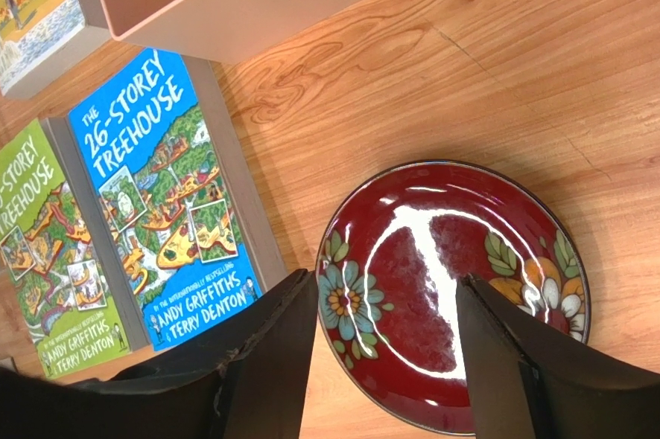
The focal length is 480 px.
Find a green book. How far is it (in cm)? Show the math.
Location: (42, 234)
Edge pixels: (6, 144), (90, 366)
Span in pixels = √((90 - 6)² + (366 - 144)²) = 237 px
Actual span ≈ 19.6 cm
Distance from the camera = focal length · actual span / span in pixels = 480 · 19.6 / 237 = 39.7 cm
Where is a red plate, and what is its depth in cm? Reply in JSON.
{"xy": [439, 221], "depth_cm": 26.8}
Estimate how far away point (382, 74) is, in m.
0.283
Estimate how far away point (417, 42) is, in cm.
27.2
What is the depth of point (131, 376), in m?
0.071
